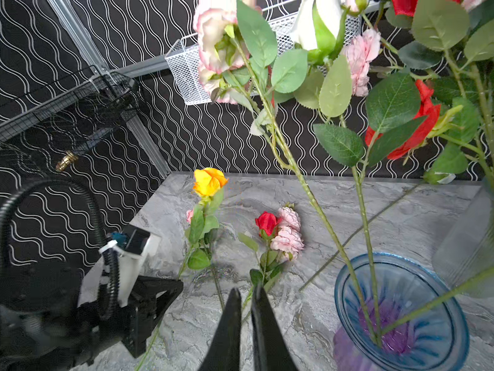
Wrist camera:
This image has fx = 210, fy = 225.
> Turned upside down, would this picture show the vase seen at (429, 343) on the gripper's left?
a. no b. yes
b. yes
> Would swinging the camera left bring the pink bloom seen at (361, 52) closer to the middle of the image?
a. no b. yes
a. no
